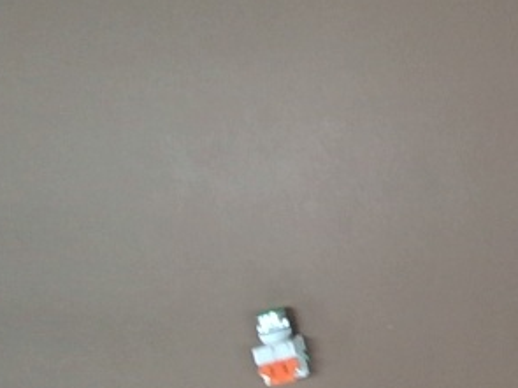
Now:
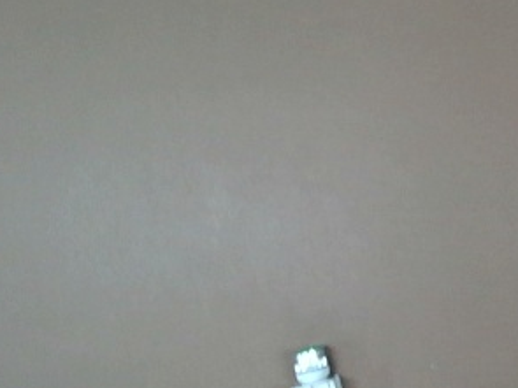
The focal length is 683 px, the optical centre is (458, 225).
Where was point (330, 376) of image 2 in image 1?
[292, 336]
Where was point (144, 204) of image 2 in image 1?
[114, 173]
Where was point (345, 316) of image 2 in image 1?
[305, 279]
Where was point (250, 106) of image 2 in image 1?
[208, 74]
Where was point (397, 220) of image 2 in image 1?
[353, 184]
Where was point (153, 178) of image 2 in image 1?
[121, 148]
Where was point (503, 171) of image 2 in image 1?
[457, 133]
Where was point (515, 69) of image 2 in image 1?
[469, 27]
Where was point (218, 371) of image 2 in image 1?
[190, 331]
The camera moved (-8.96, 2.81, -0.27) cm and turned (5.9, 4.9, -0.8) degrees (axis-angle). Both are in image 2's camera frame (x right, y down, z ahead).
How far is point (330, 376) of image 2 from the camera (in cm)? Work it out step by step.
Same point in image 1: (292, 336)
Lens distortion: small
Without the rotation = (292, 336) rotated by (-5.9, -4.9, 0.8) degrees = (222, 411)
Parallax in x = 222 - 330 = -108 px
Pixels from centre = 222 - 458 = -236 px
Depth = (focal length * move right - pixels from centre * move ahead) / parallax = (683 * (-8.96) - (-236) * (-0.27)) / (-108) = (-6119.68 - 63.72) / (-108) = -6183.4 / (-108) = 57.3 cm
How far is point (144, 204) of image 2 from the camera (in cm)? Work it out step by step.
Same point in image 1: (114, 173)
Lens distortion: small
Without the rotation = (114, 173) rotated by (-5.9, -4.9, 0.8) degrees = (39, 237)
Parallax in x = 39 - 144 = -105 px
Pixels from centre = 39 - 458 = -419 px
Depth = (focal length * move right - pixels from centre * move ahead) / parallax = (683 * (-8.96) - (-419) * (-0.27)) / (-105) = (-6119.68 - 113.13) / (-105) = -6232.81 / (-105) = 59.4 cm
